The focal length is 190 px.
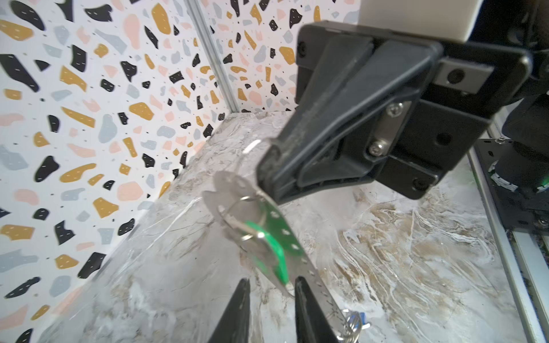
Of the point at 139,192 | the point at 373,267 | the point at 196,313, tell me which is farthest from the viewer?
the point at 139,192

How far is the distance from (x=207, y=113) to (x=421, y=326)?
2.539 ft

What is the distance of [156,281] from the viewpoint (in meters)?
0.387

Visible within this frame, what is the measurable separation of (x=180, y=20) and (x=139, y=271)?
2.215ft

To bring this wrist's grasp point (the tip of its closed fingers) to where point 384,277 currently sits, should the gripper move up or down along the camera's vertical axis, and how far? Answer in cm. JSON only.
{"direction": "down", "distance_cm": 8.8}

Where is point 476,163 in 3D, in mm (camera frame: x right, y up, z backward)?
(402, 32, -373)

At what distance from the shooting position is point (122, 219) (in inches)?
19.90

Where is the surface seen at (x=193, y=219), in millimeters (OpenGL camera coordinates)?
(-188, -87, -471)

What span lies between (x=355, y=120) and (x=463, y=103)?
0.058 meters

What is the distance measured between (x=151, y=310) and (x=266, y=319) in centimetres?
21.9

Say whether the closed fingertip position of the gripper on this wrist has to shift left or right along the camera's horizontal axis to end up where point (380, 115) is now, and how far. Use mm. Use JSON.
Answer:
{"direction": "right", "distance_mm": 54}

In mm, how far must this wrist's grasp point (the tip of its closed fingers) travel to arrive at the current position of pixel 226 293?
289

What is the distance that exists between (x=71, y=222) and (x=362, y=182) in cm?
58.0

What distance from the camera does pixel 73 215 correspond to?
1.370 ft

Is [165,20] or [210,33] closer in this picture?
[165,20]

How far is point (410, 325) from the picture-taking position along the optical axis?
0.829ft

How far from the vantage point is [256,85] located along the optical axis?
74.6 centimetres

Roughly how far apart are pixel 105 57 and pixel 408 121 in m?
0.616

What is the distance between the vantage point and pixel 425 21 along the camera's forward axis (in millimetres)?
90

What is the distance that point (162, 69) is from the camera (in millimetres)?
563

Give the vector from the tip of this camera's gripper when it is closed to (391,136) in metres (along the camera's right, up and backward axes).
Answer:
(0.061, 0.071, -0.001)

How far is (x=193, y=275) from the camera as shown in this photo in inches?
14.78

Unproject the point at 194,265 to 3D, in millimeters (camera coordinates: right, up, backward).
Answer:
(-154, -160, -390)

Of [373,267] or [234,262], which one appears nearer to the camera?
[373,267]

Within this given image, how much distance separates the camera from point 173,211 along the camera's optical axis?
0.507 m

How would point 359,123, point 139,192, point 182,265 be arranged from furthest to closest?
point 139,192 > point 182,265 > point 359,123
